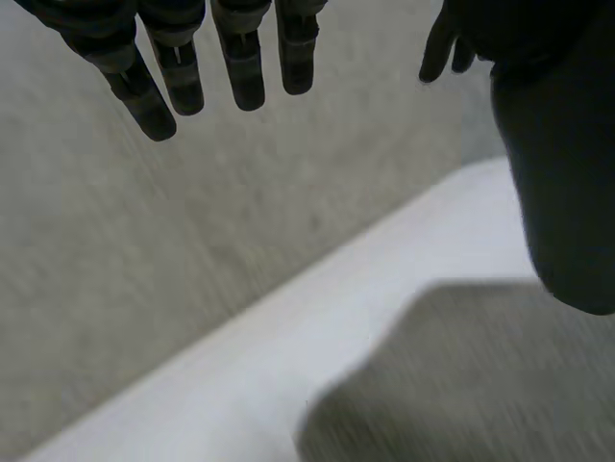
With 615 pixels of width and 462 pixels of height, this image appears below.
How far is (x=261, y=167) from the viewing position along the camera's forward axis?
0.66 meters

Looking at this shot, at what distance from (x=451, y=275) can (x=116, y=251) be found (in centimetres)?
46.8

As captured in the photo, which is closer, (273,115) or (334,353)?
(334,353)

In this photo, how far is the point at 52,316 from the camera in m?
0.53

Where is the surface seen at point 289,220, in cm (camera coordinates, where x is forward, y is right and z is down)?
(68.0, -3.4, -2.4)

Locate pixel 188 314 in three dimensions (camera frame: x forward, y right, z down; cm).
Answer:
(60.6, -19.2, 12.9)

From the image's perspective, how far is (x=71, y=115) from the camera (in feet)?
1.76

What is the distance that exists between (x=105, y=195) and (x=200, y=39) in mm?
295

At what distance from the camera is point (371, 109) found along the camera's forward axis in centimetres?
75.4

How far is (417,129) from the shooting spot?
0.80 metres

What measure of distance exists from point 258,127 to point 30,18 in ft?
1.13

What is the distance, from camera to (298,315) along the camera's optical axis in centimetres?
50.5

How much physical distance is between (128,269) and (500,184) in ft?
2.02

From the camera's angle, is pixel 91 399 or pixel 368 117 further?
pixel 368 117

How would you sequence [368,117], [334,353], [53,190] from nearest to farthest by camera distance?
[334,353] → [53,190] → [368,117]

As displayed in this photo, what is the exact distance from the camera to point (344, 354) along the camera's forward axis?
1.174ft

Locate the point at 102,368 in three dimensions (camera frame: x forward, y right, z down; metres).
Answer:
(0.552, -0.304, 0.198)

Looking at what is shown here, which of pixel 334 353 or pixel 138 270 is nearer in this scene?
pixel 334 353

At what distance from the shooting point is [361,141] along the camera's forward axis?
745 millimetres

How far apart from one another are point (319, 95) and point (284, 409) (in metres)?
0.56

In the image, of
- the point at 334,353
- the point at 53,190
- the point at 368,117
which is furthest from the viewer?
the point at 368,117

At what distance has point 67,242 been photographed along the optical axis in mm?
535

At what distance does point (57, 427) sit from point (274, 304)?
1.137ft
